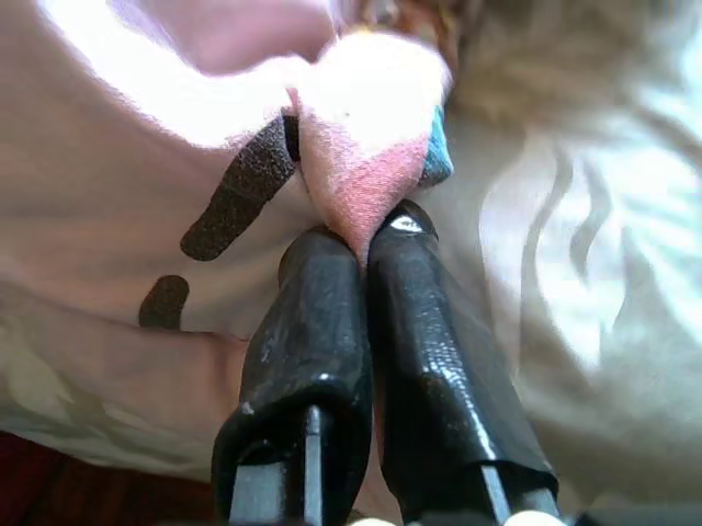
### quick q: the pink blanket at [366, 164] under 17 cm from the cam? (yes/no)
yes

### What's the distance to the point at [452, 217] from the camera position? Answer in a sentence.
Relative to the camera, the point at [452, 217] sits at a depth of 13.1 cm.

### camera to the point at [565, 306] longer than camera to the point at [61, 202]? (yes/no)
yes

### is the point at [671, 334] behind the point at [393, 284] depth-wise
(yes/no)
yes

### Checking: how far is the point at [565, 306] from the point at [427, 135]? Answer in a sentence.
The distance from the point at [565, 306] to the point at [427, 135] is 6.7 cm.

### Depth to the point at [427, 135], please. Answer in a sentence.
Along the camera's viewing axis, the point at [427, 135] is 9.6 cm out.

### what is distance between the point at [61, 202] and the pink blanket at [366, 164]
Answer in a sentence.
The straight-line distance between the point at [61, 202] and the pink blanket at [366, 164] is 6.8 cm.

